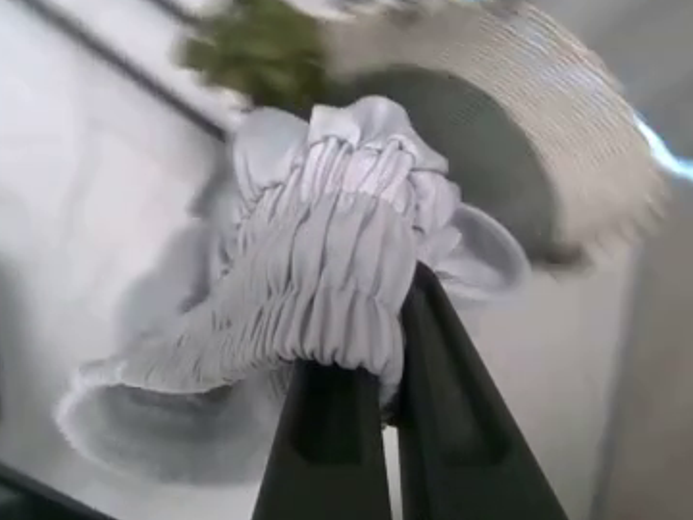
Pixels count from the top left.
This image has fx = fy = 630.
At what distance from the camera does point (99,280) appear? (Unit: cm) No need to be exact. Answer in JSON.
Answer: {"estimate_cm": 87}
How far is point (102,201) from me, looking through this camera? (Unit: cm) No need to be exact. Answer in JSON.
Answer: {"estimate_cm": 90}
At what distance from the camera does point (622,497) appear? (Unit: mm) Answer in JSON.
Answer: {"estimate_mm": 1150}
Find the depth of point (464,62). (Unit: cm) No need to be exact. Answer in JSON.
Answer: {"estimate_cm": 80}
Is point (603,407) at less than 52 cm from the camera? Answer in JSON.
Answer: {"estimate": false}
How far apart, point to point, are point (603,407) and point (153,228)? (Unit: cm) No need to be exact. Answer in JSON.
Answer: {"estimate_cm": 95}
